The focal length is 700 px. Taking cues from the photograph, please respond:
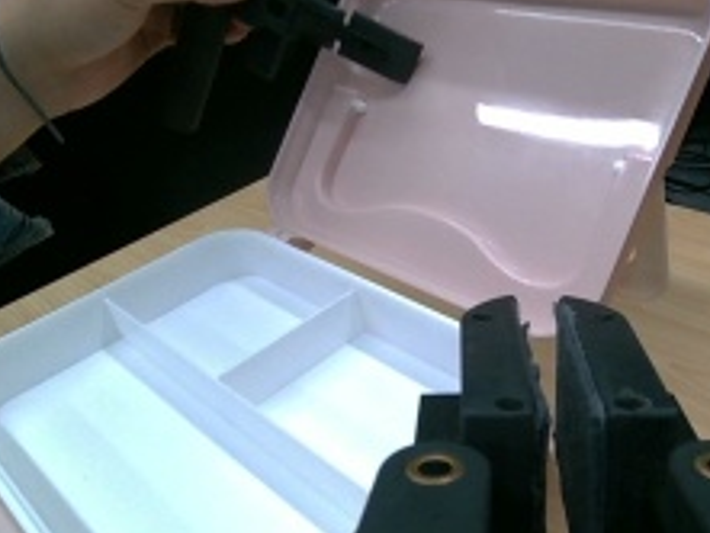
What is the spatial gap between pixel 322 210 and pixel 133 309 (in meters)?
0.109

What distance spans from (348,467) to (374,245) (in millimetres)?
133

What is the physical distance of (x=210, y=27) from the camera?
0.377 meters

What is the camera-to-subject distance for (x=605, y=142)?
287mm

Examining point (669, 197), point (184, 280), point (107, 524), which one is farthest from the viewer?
point (669, 197)

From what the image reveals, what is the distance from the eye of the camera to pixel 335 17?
353 millimetres

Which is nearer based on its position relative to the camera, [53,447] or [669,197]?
[53,447]

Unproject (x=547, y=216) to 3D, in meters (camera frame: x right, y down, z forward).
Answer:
(0.084, -0.022, 0.298)

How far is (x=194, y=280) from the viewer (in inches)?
15.11

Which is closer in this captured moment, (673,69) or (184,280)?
(673,69)

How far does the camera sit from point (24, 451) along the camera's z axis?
310 millimetres

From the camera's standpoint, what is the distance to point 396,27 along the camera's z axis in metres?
0.391

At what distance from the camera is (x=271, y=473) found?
0.868ft

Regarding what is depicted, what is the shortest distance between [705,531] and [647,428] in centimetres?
1.6

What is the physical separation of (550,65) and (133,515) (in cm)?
25.5

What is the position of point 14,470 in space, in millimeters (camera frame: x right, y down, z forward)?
(-124, 76, 281)

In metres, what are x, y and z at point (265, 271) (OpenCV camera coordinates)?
(-0.045, 0.003, 0.383)

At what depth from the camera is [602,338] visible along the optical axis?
0.088 metres

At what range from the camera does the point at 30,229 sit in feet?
1.138

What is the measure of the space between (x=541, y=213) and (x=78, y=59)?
0.216 metres

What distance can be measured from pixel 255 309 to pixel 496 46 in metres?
0.177

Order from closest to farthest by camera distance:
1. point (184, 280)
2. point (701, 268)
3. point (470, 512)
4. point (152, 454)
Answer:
1. point (470, 512)
2. point (152, 454)
3. point (184, 280)
4. point (701, 268)

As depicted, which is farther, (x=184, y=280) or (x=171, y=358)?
(x=184, y=280)
